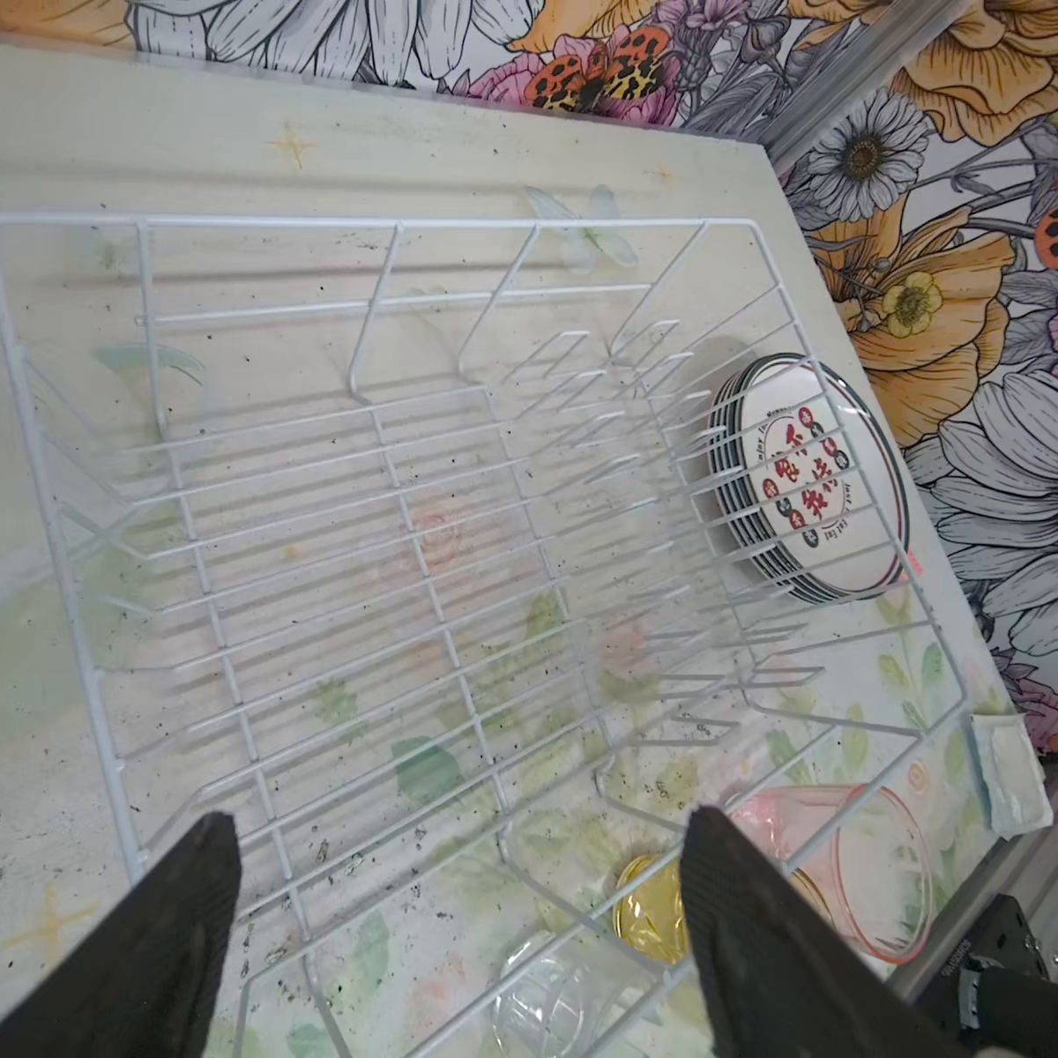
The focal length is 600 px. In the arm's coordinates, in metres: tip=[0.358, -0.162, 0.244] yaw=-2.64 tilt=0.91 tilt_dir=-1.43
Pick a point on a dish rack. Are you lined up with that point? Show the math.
Dish rack: at (435, 637)
Where the gripper would land if it went straight down: (266, 788)
Error right in the image ≈ 0.089 m
Error up in the image ≈ 0.075 m
Image right, in the arm's axes = (cos(yaw), sin(yaw)) = (cos(-2.64), sin(-2.64)) = (-0.877, -0.481)
Image up, in the arm's axes = (-sin(yaw), cos(yaw)) = (0.481, -0.877)
Move = error right × image right + error up × image up = 0.089 × (-0.877, -0.481) + 0.075 × (0.481, -0.877) = (-0.042, -0.109) m
Target = tip + move = (0.358, -0.162) + (-0.042, -0.109) = (0.316, -0.271) m
Length of the move = √((-0.042)² + (-0.109)²) = 0.117 m
Lined up (within 0.02 m)? 0.117 ≥ 0.02, so no
